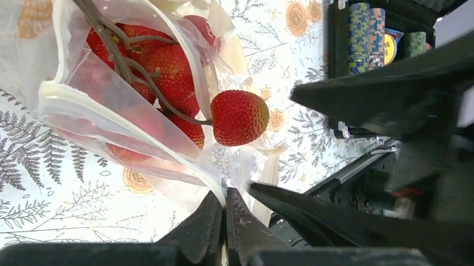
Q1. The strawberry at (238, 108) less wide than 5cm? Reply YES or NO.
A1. YES

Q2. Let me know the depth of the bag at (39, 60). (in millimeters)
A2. 237mm

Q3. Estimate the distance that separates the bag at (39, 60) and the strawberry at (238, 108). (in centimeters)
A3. 17.0cm

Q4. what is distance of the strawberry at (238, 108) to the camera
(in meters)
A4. 0.186m

